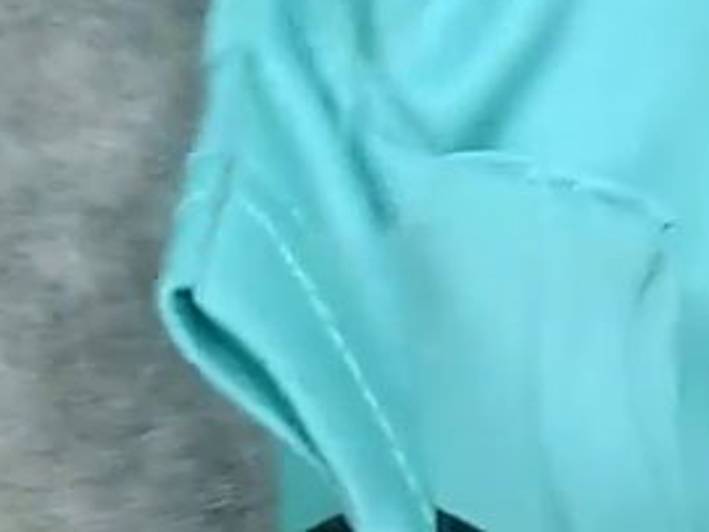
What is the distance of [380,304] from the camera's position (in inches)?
6.28

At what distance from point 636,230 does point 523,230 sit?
18 mm

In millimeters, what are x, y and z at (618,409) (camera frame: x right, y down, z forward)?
(39, 21, 173)

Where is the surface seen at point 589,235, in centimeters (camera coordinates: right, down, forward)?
(3.3, -0.4, 16.7)

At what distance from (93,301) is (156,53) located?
0.04m

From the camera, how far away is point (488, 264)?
163 mm

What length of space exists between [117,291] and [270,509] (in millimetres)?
41

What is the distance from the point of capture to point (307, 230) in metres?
0.15

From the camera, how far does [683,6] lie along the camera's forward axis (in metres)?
0.16

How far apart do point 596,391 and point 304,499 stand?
47 millimetres

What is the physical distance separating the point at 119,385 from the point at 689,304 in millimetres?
84

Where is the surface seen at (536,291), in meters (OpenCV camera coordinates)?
(0.025, 0.003, 0.166)

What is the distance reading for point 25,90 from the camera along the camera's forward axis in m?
0.16

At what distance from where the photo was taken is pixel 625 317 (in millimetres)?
171

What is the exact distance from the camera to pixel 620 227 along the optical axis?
168 millimetres

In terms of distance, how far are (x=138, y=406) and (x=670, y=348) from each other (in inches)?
3.10

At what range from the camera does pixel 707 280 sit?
0.17 metres

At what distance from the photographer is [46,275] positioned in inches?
6.70
